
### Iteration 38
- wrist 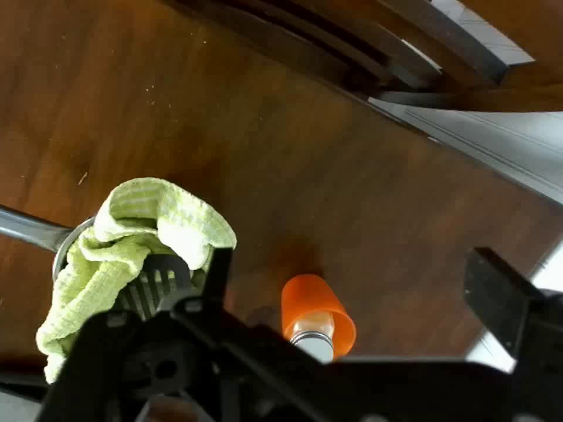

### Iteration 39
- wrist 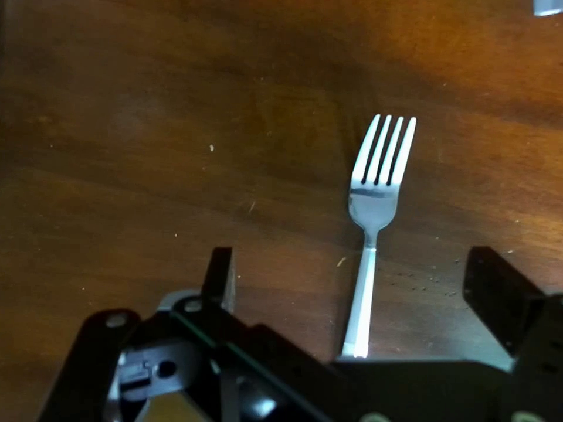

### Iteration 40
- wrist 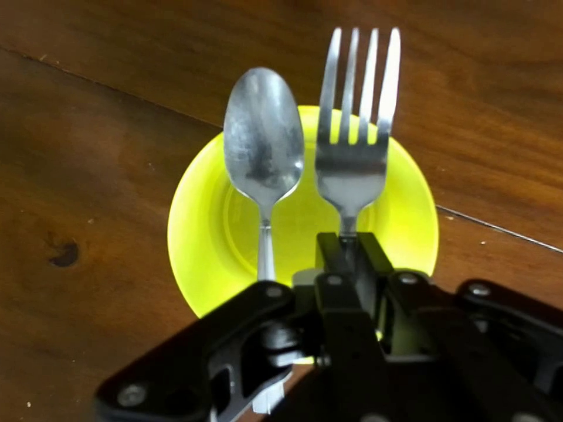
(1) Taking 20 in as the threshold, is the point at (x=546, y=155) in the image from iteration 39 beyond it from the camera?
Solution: no
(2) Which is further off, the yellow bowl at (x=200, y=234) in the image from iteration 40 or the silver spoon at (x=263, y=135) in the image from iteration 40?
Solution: the yellow bowl
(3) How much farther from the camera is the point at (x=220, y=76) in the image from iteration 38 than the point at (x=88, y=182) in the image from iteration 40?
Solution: 7 in
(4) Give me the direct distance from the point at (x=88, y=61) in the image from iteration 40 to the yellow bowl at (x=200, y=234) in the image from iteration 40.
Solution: 4 in
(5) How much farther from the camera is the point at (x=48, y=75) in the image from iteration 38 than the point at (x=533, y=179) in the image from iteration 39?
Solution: 5 in
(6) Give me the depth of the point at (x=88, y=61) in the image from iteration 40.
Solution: 9 in
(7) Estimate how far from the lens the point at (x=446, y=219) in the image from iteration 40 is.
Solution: 9 in
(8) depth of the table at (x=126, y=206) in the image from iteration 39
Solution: 9 in
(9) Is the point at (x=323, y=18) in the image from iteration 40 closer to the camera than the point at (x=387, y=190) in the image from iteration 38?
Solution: yes
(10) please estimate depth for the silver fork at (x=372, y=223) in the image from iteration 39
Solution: 10 in
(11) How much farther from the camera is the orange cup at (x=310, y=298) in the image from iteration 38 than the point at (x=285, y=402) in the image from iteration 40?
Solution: 15 in
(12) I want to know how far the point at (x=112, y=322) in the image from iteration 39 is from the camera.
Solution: 4 in
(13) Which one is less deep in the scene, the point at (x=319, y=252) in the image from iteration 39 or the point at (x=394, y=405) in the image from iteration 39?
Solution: the point at (x=394, y=405) in the image from iteration 39
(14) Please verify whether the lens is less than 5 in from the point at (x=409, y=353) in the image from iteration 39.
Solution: no
